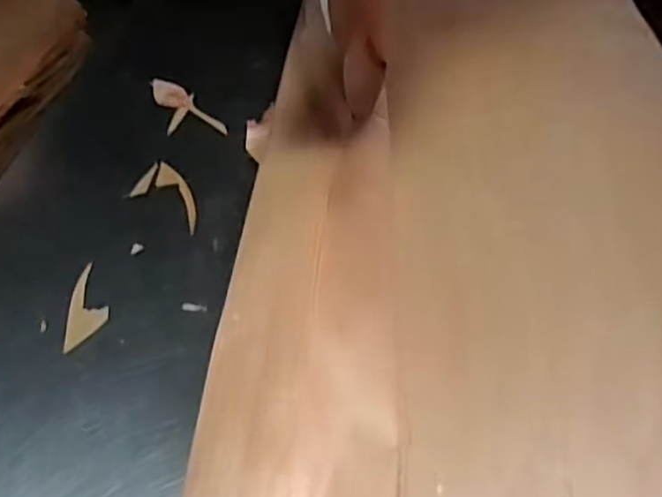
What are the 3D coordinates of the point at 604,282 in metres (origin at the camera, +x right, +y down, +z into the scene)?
(0.348, 0.046, 0.936)

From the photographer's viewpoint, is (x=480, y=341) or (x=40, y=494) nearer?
(x=40, y=494)

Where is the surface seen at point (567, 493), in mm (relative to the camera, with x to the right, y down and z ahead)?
(232, 245, 701)

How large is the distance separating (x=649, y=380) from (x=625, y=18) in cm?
124.5

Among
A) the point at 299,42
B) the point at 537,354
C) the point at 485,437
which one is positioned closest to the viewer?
the point at 485,437

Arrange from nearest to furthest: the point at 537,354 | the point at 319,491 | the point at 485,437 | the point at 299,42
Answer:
the point at 319,491 < the point at 485,437 < the point at 537,354 < the point at 299,42

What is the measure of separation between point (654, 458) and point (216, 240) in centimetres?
61.1

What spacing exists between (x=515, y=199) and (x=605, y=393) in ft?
1.092

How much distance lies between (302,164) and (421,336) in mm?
390

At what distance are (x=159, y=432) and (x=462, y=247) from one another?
18.77 inches

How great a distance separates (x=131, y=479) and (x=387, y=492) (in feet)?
0.892

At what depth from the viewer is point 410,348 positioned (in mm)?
826

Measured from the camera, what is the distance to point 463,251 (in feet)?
3.140

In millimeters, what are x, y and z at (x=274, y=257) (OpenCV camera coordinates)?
(-80, 13, 924)

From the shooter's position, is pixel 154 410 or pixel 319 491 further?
pixel 154 410

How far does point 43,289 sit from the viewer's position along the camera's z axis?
0.920 metres

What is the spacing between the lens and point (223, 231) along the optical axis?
3.337ft

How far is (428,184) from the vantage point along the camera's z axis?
1.043m

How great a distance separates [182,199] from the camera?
1.101 metres

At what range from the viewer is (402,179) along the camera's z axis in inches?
41.32

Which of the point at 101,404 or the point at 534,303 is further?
the point at 534,303

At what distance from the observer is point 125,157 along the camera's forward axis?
1237 millimetres

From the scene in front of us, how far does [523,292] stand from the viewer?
36.14 inches
